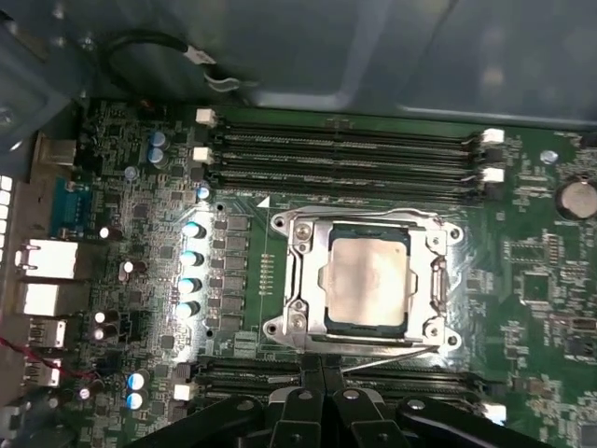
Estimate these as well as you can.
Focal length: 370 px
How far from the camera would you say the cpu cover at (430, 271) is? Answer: 19.0 centimeters.
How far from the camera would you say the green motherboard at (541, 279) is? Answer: 19.6 centimeters.
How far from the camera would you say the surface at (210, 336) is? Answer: 19.0 centimeters.
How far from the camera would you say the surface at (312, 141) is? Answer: 20.1 centimeters.
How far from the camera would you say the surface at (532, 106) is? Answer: 18.6 centimeters.
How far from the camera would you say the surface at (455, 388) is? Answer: 18.7 centimeters.
